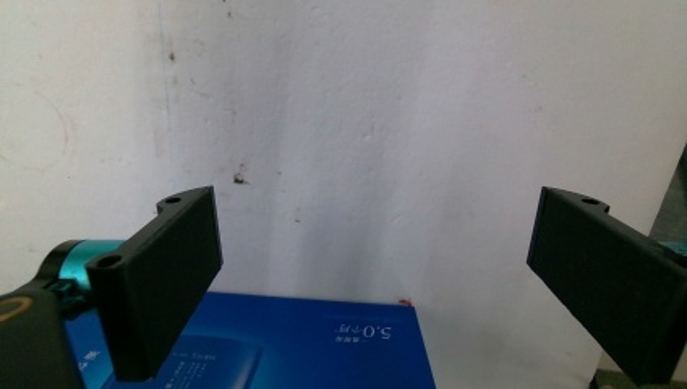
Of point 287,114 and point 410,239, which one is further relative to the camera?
point 410,239

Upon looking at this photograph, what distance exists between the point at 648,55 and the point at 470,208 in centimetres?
12.1

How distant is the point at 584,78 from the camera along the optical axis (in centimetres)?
18.9

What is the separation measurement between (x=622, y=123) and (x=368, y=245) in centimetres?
16.2

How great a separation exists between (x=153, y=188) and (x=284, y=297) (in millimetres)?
109

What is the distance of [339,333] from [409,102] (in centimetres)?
13.9

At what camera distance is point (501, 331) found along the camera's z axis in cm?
24.4

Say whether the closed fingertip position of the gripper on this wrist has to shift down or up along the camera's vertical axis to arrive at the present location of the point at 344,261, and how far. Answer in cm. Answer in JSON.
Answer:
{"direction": "down", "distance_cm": 3.7}

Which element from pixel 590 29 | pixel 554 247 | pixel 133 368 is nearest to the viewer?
pixel 133 368

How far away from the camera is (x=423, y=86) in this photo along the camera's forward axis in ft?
0.629

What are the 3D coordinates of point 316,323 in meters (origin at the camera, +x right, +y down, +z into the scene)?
(-0.015, 0.079, 0.215)

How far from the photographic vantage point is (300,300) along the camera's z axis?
0.235 meters

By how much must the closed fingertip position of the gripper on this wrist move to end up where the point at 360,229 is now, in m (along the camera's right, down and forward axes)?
(0.001, 0.016, 0.108)

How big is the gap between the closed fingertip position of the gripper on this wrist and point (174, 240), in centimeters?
5.9

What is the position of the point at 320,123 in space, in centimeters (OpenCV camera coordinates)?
(-1.2, -4.0, 19.9)

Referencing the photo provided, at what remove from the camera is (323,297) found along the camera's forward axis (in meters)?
0.237

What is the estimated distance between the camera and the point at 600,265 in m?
0.079

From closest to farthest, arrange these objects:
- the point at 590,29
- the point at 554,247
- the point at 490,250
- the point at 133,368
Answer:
1. the point at 133,368
2. the point at 554,247
3. the point at 590,29
4. the point at 490,250

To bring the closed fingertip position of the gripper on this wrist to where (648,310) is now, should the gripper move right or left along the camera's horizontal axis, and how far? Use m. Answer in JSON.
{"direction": "right", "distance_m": 0.048}

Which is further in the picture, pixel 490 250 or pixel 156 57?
pixel 490 250

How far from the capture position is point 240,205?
0.710 feet

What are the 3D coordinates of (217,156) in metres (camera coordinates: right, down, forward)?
(-0.073, -0.022, 0.206)

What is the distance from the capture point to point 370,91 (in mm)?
193

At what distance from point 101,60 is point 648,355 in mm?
249

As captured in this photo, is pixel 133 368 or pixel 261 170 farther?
pixel 261 170

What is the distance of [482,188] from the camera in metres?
0.210
